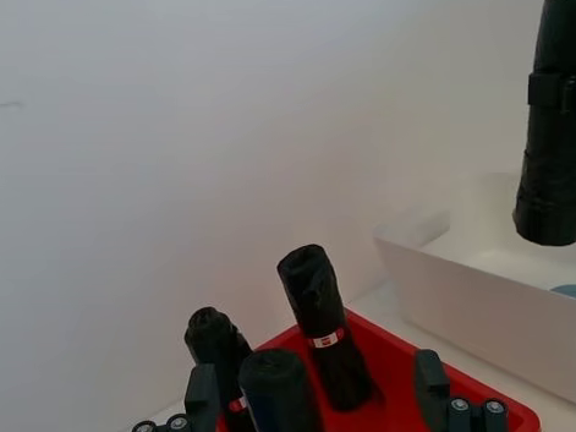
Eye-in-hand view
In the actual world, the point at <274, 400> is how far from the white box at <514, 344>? about 24.4cm
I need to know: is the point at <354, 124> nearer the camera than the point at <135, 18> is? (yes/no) no
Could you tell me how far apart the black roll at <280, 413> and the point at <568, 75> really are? about 25.4cm
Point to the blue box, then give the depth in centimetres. can't see any blue box
